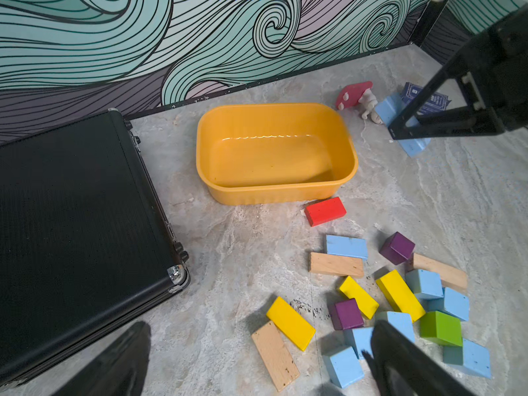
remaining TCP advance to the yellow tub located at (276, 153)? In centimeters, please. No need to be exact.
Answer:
35 centimeters
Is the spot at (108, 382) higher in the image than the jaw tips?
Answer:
no
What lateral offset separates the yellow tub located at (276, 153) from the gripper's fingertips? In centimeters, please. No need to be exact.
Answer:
3 centimeters right
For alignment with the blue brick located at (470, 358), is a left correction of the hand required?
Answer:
no
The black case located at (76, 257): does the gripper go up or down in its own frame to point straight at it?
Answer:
down
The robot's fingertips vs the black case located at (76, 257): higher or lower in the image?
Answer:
lower
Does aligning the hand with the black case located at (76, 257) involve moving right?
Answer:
no
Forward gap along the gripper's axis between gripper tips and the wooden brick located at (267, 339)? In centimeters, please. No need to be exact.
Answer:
10 centimeters
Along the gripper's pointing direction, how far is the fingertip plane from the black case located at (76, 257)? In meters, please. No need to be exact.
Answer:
0.14 meters
